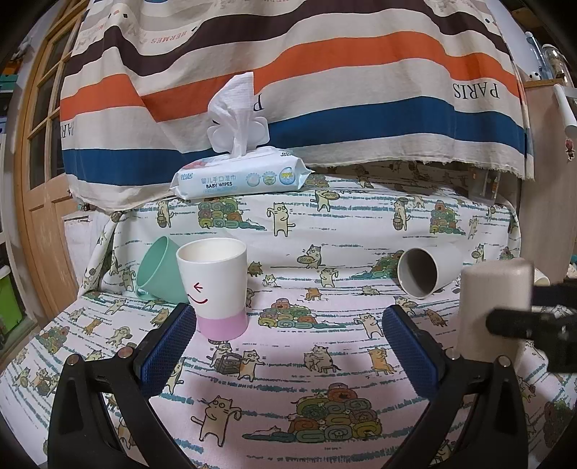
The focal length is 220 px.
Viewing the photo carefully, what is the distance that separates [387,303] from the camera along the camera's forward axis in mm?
297

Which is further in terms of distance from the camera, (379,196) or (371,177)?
(371,177)

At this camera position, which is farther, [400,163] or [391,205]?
[400,163]

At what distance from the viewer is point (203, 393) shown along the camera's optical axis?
0.159m

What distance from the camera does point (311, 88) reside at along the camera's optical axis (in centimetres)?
31.8

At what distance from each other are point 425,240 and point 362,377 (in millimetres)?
266

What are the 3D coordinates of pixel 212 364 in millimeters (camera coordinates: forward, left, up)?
(196, 77, -129)

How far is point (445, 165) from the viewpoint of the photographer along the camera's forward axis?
0.460m

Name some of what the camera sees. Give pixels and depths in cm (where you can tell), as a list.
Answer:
- striped hanging cloth [289, 72]: 31.0 cm
- wooden door [40, 162]
- mint green cup [161, 271]: 26.4 cm
- cat-print cloth [289, 361]: 20.7 cm
- smiley [216, 289]: 20.7 cm
- grey cup [426, 271]: 34.0 cm

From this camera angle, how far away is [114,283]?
0.323m

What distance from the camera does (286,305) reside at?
308 mm

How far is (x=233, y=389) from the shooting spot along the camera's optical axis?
0.551 ft

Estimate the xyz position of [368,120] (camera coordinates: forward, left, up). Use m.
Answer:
(0.326, -0.140, 0.209)

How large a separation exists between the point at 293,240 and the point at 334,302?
111 millimetres

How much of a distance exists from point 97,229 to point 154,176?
0.515 feet

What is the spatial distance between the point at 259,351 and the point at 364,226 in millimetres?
236

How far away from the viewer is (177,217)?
33.4 centimetres

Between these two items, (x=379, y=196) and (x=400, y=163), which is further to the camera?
(x=400, y=163)
